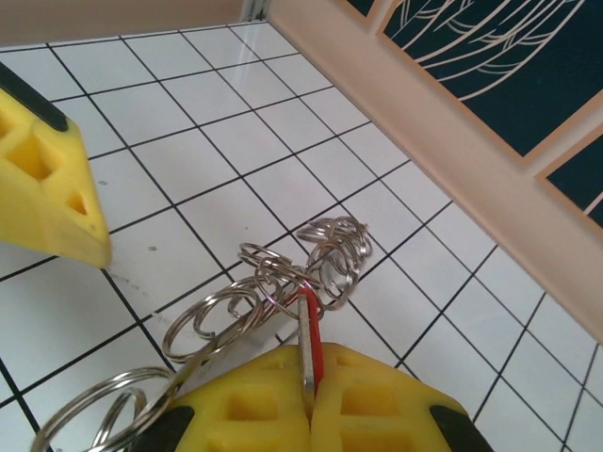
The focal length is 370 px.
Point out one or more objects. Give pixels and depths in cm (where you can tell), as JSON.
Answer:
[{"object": "key", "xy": [307, 347], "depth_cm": 7.5}, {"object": "keyring", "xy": [268, 283]}]

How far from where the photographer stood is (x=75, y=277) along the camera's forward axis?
0.349 metres

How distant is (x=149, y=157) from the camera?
17.88 inches

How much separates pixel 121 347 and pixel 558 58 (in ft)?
2.012

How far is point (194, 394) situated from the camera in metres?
0.069

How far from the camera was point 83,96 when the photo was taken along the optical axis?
18.52 inches

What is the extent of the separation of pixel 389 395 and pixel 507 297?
55.3cm

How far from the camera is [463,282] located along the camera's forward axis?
20.66 inches

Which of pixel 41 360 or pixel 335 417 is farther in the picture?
pixel 41 360

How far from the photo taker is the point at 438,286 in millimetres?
504

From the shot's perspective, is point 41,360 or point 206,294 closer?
point 41,360

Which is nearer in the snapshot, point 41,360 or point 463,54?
point 41,360

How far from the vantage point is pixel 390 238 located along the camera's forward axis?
0.522m

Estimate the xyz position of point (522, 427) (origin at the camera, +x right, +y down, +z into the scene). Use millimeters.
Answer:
(257, 229, 428)

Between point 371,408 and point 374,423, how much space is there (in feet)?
0.046

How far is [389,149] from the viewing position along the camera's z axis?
2.106 feet

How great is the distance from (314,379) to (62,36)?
0.637 m

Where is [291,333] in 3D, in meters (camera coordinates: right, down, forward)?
(-0.010, 0.110, 0.393)
